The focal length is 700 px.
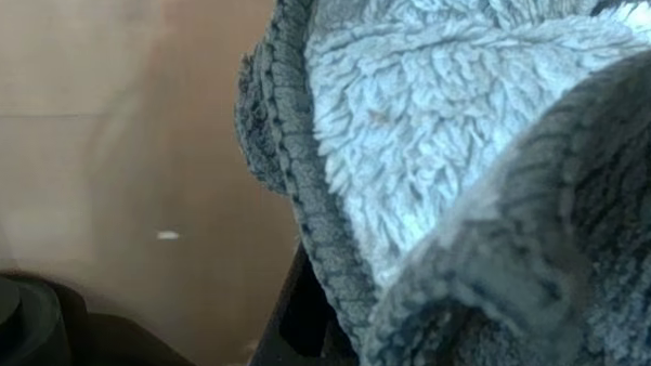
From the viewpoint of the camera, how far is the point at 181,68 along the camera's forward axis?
0.501m

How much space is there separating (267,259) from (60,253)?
16.4 centimetres

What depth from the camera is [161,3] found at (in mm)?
483

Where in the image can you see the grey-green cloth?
(511, 132)

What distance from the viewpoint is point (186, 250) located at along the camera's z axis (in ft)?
1.843

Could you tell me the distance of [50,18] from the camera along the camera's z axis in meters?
0.498

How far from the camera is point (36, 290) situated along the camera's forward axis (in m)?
0.548

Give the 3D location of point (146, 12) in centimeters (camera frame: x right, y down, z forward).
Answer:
(-12.0, -11.5, 48.7)

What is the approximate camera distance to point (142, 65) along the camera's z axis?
1.653 feet

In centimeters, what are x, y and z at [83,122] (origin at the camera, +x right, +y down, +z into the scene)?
(-17.3, -4.4, 52.8)

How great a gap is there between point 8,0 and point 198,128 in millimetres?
151

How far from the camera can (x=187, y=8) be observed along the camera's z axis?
48.2cm

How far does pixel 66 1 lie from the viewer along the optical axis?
0.491 m

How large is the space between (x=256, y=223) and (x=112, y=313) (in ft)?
0.497
